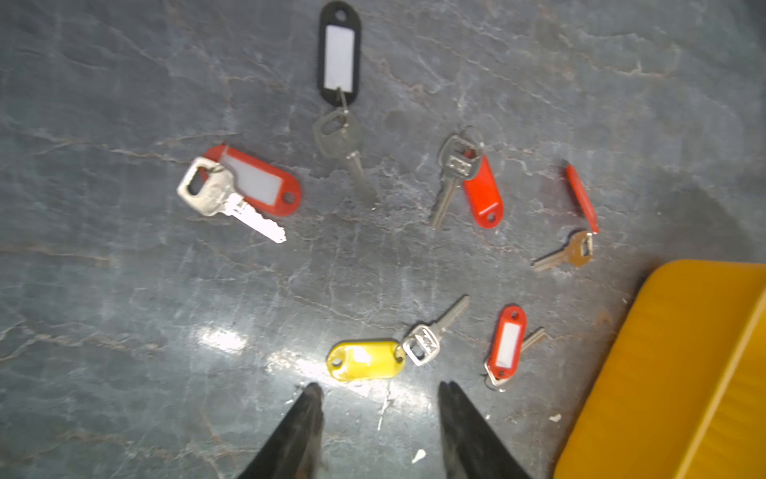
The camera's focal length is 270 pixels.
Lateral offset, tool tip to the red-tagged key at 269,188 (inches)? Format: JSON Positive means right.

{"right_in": -2.3}

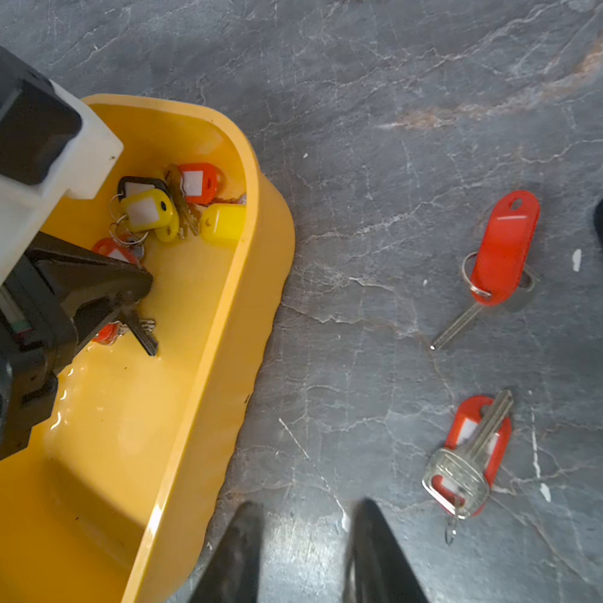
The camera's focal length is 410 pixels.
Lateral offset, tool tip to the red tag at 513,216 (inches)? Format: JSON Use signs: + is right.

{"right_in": 3.4}

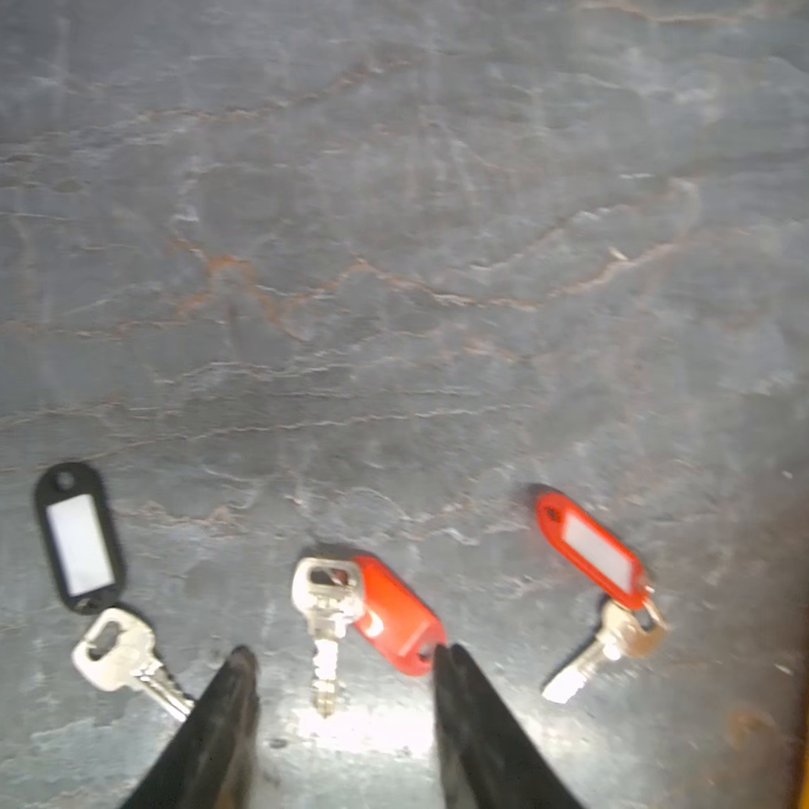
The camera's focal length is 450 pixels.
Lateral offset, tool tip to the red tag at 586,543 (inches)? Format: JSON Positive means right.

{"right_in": 3.4}

